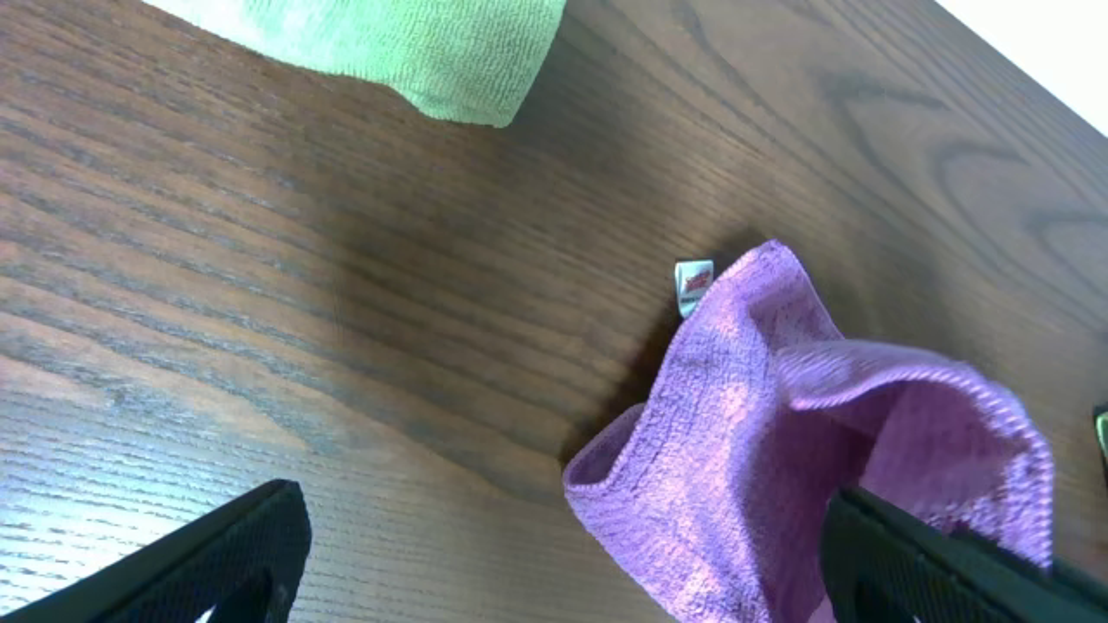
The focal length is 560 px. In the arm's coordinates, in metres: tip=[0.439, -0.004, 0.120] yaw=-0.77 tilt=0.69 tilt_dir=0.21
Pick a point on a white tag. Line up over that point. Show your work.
White tag: pixel (695, 274)
Spot straight below the gripper: (413, 432)
Error right in the picture ~ 0.128 m
Error up in the picture ~ 0.069 m
Picture right, in the arm's axes = (cos(yaw), sin(yaw)) = (cos(-0.77), sin(-0.77)) = (0.718, -0.696)
Picture up, in the arm's axes = (-sin(yaw), cos(yaw)) = (0.696, 0.718)
Move = error right * picture right + error up * picture up = 0.128 * (0.718, -0.696) + 0.069 * (0.696, 0.718) = (0.140, -0.040) m
Target = tip + move = (0.439, -0.004) + (0.140, -0.040) = (0.579, -0.044) m
Length of the move = sqrt(0.140**2 + (-0.040)**2) = 0.146 m
Lined up already (within 0.02 m)? 0.146 >= 0.02, so no
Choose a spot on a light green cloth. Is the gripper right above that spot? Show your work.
Light green cloth: pixel (456, 51)
Spot straight below the gripper: (413, 432)
Error right in the picture ~ 0.003 m
Error up in the picture ~ 0.131 m
Picture right, in the arm's axes = (cos(yaw), sin(yaw)) = (cos(-0.77), sin(-0.77)) = (0.718, -0.696)
Picture up, in the arm's axes = (-sin(yaw), cos(yaw)) = (0.696, 0.718)
Move = error right * picture right + error up * picture up = 0.003 * (0.718, -0.696) + 0.131 * (0.696, 0.718) = (0.093, 0.092) m
Target = tip + move = (0.439, -0.004) + (0.093, 0.092) = (0.532, 0.088) m
Length of the move = sqrt(0.093**2 + 0.092**2) = 0.131 m
Lined up (within 0.02 m)? 0.131 >= 0.02, so no
